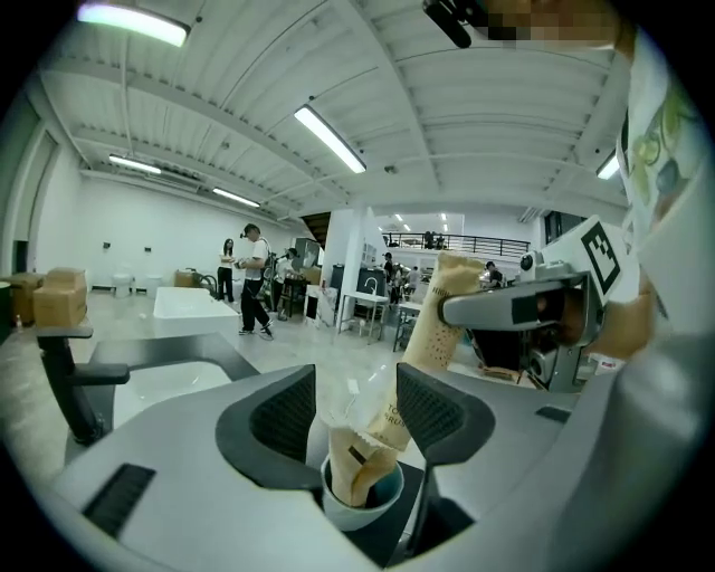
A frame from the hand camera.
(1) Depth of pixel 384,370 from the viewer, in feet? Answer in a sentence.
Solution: The estimated depth of pixel 384,370 from the camera is 7.0 feet.
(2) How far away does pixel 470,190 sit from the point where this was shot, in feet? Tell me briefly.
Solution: Measured from the camera, pixel 470,190 is 8.4 feet away.
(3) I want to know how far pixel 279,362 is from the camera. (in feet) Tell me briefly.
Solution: The depth of pixel 279,362 is 6.2 feet.
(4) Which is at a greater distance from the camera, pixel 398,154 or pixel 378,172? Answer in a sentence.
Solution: In terms of distance to the camera, between pixel 398,154 and pixel 378,172 the larger belongs to pixel 378,172.
